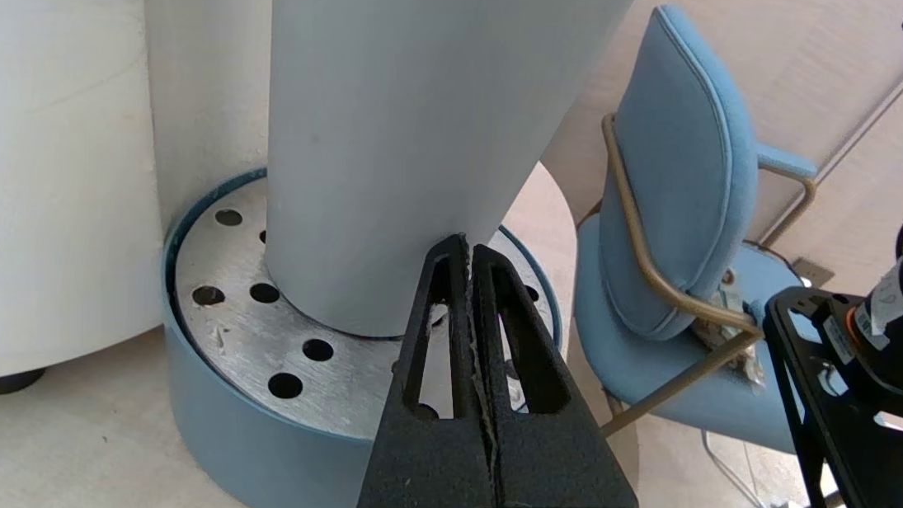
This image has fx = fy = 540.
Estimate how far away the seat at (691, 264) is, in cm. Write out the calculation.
Real size ≈ 48.8 cm
Endpoints: (678, 421), (709, 48)
Size in pixels = √((709 − 678)² + (421 − 48)²) = 374 px
Depth = focal length × real size ÷ size in pixels = 540 × 48.8 ÷ 374 = 70.5 cm
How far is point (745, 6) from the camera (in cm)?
90.8
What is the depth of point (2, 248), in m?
0.144
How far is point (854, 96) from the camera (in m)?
0.952
